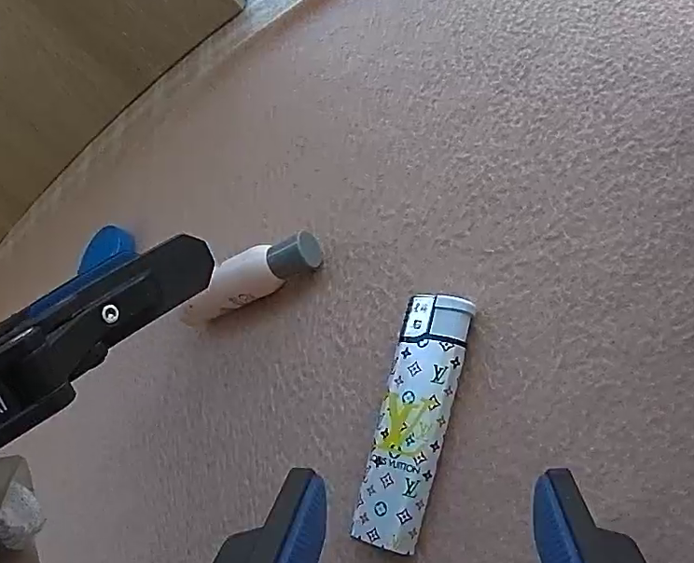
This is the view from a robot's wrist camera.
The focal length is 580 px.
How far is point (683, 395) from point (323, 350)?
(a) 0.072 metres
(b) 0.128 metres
(b) 0.128 metres
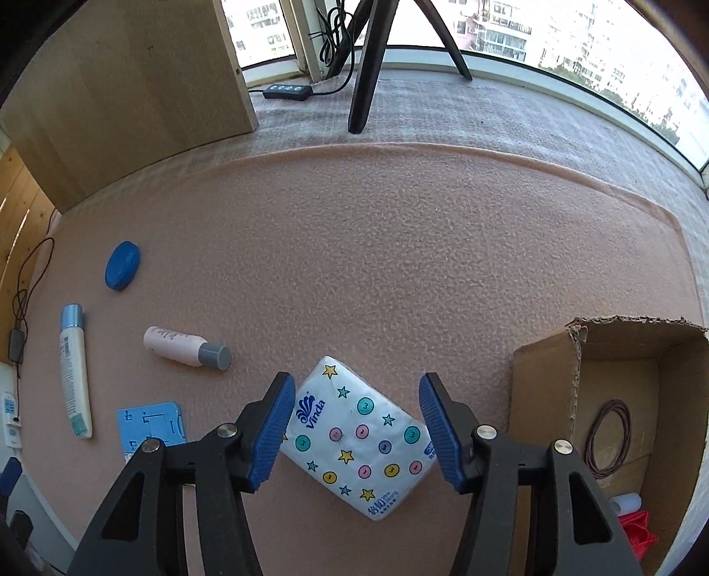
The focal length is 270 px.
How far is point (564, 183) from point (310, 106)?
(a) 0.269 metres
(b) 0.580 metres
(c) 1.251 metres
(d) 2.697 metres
(a) 0.269 metres
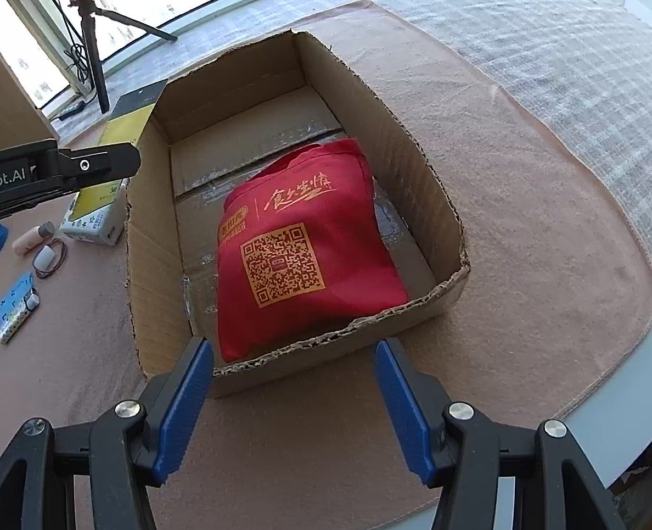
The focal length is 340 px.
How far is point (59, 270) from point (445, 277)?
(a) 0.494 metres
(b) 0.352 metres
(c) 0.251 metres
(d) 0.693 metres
(b) 0.352 metres
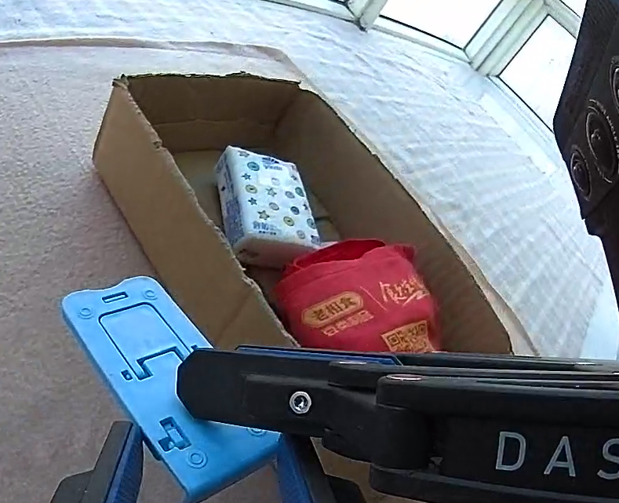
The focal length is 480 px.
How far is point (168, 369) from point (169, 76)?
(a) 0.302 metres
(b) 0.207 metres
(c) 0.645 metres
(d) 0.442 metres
(b) 0.207 metres
